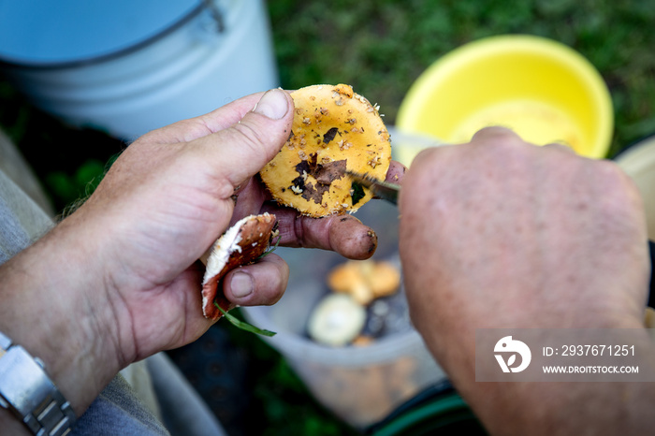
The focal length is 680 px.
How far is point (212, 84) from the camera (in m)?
0.59
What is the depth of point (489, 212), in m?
0.31
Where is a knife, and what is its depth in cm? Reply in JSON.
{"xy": [376, 186], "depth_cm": 39.4}
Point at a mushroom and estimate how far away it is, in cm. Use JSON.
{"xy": [328, 152], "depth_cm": 43.4}
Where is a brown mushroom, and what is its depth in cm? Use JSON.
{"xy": [233, 257], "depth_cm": 38.0}
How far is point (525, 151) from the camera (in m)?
0.32
